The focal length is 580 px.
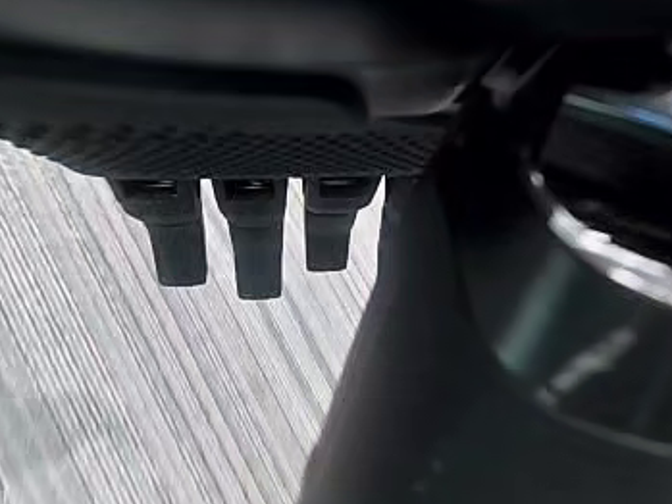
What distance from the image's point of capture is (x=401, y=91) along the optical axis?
6.0cm

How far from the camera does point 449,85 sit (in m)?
0.06

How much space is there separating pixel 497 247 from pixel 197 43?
3.5cm

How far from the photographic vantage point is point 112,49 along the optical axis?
0.05 metres

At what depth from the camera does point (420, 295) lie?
6.5 cm

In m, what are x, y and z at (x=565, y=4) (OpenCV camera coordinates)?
(0.019, -0.021, 0.049)

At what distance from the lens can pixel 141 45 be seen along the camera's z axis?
0.05 m

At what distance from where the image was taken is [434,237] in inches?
2.56

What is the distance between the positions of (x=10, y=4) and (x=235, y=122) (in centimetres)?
2.4

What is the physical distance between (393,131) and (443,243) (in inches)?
0.85

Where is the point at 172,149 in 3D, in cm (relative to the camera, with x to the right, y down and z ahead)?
(-2.4, -1.5, 8.4)

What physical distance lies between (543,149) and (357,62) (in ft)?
0.07

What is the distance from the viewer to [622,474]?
2.21 inches

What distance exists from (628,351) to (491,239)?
1.6cm

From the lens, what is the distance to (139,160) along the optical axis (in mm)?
88

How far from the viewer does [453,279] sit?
62 millimetres

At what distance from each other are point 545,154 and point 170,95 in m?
0.04

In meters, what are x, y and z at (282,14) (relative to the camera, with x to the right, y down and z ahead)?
(-0.005, -0.021, 0.051)
